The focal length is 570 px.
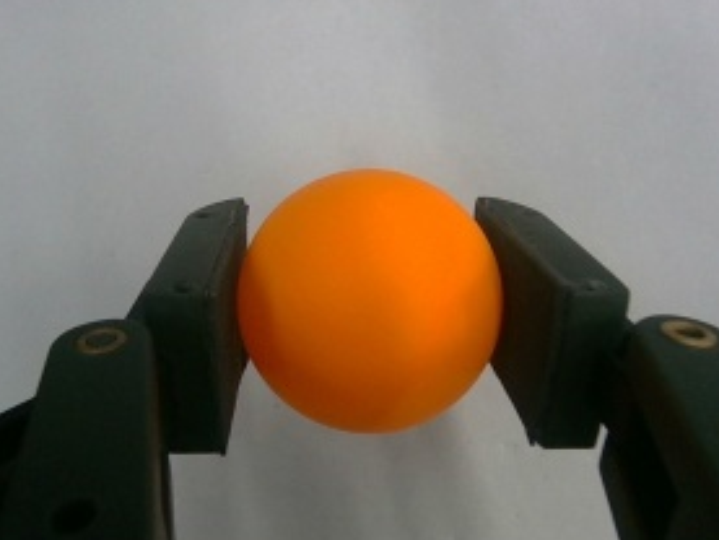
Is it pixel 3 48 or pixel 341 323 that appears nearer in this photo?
pixel 341 323

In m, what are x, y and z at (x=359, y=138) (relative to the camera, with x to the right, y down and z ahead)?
(0.000, -0.035, 0.151)

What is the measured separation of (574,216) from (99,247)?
0.411ft

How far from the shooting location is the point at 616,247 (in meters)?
0.149

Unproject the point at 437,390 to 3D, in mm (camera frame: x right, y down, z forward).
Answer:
(12, 19, 88)

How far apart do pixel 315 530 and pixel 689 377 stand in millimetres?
100

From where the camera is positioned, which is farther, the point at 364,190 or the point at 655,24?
the point at 655,24

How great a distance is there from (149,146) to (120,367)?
0.325 ft

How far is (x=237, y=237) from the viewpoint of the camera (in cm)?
9.8

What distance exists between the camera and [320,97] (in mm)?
153

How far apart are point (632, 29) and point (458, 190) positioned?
6.7 centimetres

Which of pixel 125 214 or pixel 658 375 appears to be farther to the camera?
pixel 125 214

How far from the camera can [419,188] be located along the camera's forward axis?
95mm

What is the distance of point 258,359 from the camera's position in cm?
9.3

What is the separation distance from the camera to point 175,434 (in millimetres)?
81

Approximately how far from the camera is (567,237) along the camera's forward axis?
0.094m

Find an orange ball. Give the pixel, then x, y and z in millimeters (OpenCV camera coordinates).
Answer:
(369, 299), at (1, 4, 84)

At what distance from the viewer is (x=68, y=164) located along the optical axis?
5.87 inches
